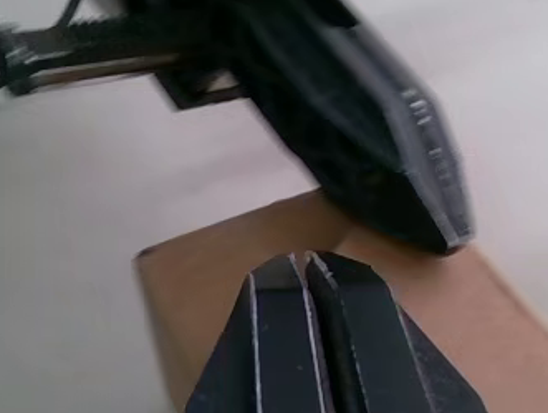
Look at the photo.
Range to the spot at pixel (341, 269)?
Around 8.9 cm.

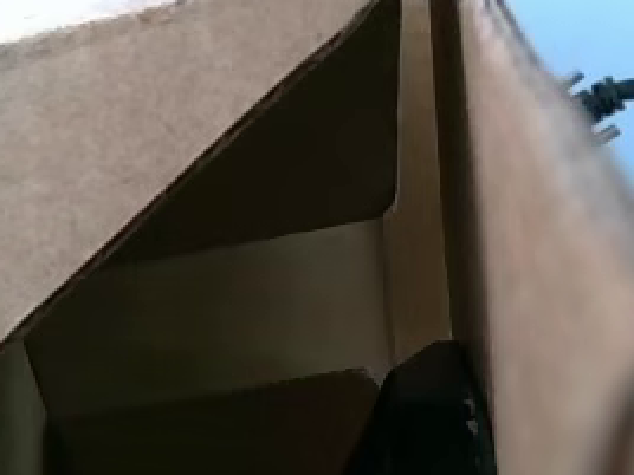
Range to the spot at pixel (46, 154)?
Around 5.9 cm.

